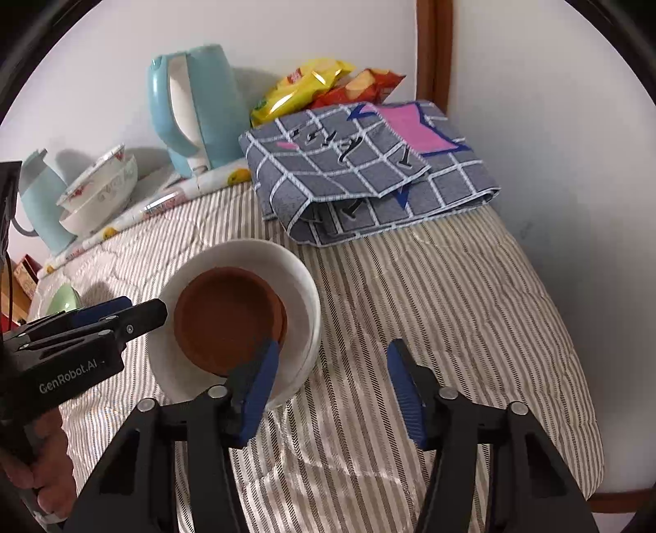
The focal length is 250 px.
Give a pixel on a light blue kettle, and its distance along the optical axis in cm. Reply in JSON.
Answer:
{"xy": [197, 107], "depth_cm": 23.9}

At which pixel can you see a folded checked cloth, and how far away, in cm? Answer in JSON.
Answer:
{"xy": [361, 168], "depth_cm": 24.8}

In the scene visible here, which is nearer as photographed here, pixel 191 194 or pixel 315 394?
pixel 315 394

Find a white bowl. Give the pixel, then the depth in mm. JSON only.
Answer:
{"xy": [299, 279], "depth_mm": 156}

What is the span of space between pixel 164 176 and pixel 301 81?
11.87 inches

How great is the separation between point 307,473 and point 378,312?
134 mm

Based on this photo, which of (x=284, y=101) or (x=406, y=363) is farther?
(x=284, y=101)

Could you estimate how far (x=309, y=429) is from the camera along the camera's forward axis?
15.1 cm

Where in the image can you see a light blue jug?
(41, 205)

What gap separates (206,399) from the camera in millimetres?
68

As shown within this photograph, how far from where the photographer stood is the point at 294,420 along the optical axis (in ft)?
0.512

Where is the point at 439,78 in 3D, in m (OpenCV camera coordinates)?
(0.213, -0.404, 0.352)

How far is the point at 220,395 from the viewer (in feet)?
0.235

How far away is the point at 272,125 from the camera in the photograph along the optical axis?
25.9 cm

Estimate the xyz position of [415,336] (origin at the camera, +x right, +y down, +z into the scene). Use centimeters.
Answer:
(6.3, 4.4, 18.3)

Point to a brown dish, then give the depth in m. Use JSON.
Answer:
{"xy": [226, 320], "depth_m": 0.157}

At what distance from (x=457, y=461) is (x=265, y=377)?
74 millimetres

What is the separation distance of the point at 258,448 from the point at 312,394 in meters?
0.058

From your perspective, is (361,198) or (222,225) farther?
(222,225)

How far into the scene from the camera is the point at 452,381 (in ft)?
0.527

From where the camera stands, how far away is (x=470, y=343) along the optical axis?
17.5 centimetres

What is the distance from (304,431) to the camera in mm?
151
